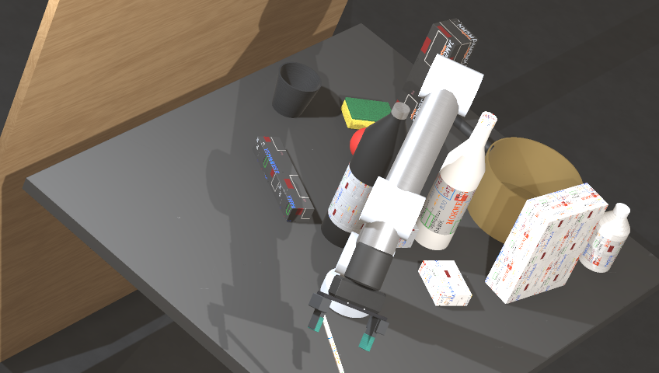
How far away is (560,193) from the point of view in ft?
16.106

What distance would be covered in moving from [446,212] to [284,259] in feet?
1.089

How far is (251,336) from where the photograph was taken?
463.7cm

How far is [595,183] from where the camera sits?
651.7 cm

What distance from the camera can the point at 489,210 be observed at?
5077 mm

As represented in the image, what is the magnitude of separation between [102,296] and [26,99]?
0.911m

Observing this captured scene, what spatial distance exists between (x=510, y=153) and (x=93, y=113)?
0.836m

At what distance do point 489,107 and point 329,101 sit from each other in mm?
1415

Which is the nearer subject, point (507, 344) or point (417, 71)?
point (507, 344)

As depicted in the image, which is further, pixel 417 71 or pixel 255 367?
pixel 417 71

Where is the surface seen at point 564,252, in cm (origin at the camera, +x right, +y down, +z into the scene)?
(43.8, 12.2, 495.8)

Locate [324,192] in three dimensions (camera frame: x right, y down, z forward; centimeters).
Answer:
(-1.0, 1.1, 502.0)

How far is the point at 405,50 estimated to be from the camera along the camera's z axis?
6.670 meters

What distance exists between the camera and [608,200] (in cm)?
648.4

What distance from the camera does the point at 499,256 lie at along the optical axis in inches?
194.49

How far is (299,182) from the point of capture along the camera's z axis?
4.959 m

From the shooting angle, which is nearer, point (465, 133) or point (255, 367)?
point (255, 367)
